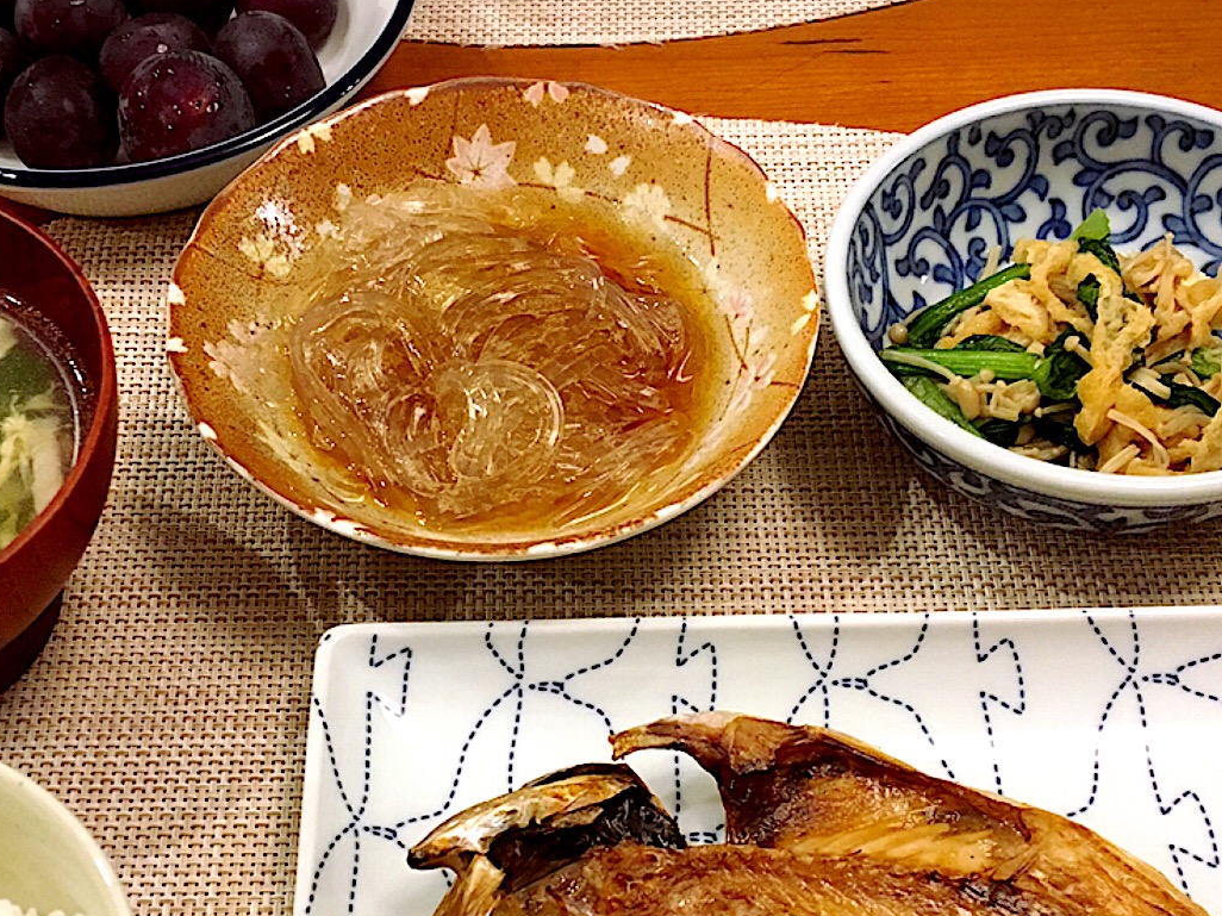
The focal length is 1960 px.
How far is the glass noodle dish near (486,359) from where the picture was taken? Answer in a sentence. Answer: The distance between the camera and the glass noodle dish near (486,359) comes out to 445 mm.
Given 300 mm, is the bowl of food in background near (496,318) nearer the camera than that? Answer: No.
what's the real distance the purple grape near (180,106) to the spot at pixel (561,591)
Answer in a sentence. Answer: The actual distance between the purple grape near (180,106) and the spot at pixel (561,591) is close to 149 mm.
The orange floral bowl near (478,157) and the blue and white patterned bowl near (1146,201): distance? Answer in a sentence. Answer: The 3D distance between the orange floral bowl near (478,157) and the blue and white patterned bowl near (1146,201) comes to 163 mm.
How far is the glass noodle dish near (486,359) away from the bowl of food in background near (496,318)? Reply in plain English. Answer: Straight-line distance, the glass noodle dish near (486,359) to the bowl of food in background near (496,318): 12 mm.
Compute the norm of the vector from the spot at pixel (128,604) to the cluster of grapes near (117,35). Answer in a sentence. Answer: Going straight from the spot at pixel (128,604) to the cluster of grapes near (117,35) covers 146 mm.
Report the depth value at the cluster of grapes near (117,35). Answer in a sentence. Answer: The camera is separated from the cluster of grapes near (117,35) by 478 mm.
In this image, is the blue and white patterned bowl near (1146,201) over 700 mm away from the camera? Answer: No.
